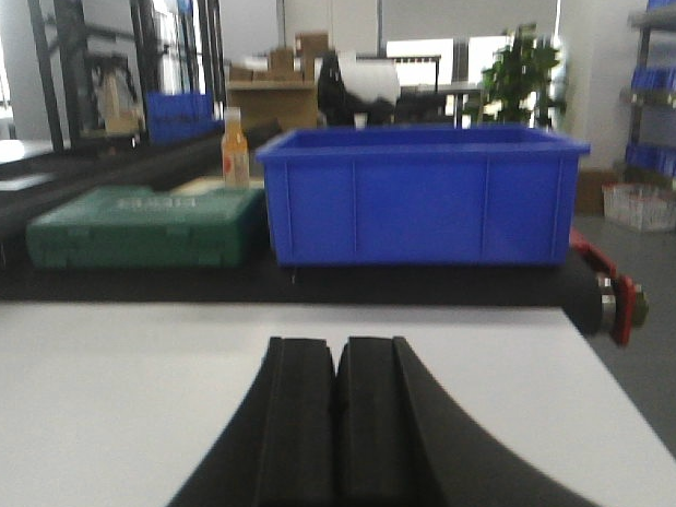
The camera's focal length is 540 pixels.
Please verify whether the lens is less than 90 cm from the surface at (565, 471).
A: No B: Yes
B
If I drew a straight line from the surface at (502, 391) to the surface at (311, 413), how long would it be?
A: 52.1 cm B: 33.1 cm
A
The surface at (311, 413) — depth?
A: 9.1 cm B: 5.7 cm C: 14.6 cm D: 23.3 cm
A
